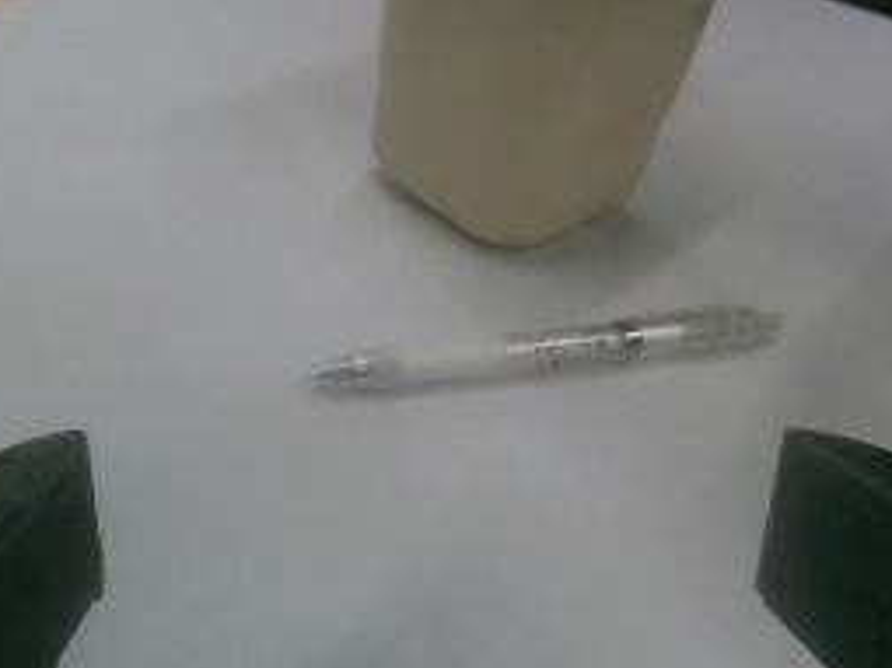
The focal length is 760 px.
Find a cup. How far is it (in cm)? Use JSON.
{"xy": [529, 113], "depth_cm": 21.7}
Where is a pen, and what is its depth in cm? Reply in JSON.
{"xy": [547, 347], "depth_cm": 21.5}
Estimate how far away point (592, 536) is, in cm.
18.1
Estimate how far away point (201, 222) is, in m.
0.26
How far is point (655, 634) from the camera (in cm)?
16.5
